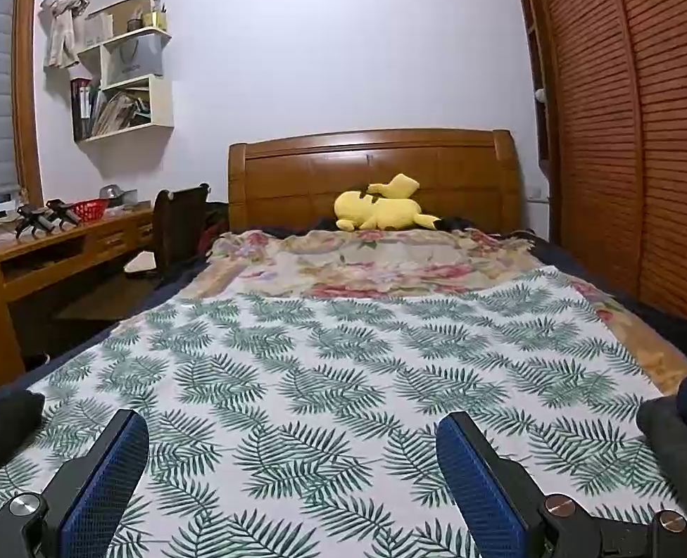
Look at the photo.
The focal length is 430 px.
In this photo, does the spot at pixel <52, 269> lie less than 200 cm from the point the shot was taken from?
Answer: Yes.
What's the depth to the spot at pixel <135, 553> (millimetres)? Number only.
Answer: 322
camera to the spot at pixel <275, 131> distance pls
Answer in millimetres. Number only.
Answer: 2060
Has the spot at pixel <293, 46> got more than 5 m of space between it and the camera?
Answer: No.
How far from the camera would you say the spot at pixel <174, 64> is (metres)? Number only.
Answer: 1.989
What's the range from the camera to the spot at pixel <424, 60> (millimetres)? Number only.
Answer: 1950
